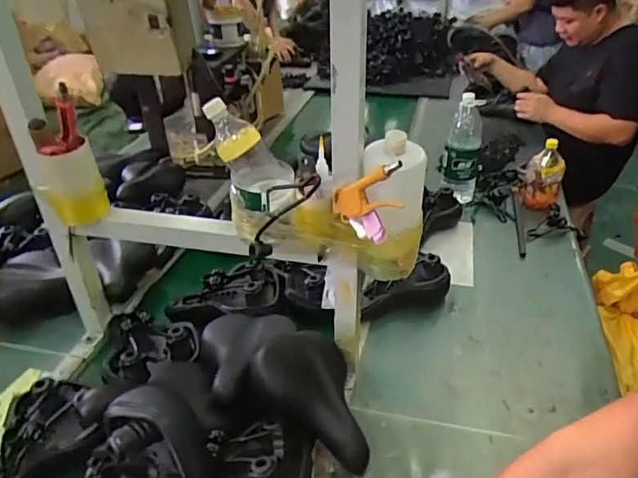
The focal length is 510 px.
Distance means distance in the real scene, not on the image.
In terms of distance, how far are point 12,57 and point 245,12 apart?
107.9 centimetres

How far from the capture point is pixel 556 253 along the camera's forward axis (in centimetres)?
123.5

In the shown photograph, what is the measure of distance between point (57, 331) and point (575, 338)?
3.512 ft

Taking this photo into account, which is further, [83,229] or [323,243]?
[83,229]

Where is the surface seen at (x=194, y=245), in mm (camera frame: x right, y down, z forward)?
(-210, 10, 879)

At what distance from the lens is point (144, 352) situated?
984 millimetres

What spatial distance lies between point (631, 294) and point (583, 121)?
1.860 feet

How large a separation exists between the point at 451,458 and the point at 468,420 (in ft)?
0.272

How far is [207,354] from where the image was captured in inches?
36.24

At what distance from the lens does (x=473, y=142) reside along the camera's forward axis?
1.356m

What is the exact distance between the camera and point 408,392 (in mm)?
921

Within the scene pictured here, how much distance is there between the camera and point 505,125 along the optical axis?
1.757 m

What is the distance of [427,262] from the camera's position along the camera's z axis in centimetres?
108.8

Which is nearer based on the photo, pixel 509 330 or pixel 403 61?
pixel 509 330

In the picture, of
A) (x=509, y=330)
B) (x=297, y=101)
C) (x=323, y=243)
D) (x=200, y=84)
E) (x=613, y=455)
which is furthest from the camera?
(x=297, y=101)

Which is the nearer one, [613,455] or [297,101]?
[613,455]

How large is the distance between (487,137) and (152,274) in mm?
1183

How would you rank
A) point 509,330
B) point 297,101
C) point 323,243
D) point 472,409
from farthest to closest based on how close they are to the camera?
point 297,101 > point 509,330 > point 472,409 > point 323,243

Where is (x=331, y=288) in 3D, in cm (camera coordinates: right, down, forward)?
(2.4, 8.8, 89.3)

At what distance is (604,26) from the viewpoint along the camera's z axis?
1577 millimetres

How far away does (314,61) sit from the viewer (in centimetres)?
270.3

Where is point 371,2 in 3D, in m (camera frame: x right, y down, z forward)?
(0.281, -1.256, 2.674)

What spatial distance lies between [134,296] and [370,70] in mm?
1581
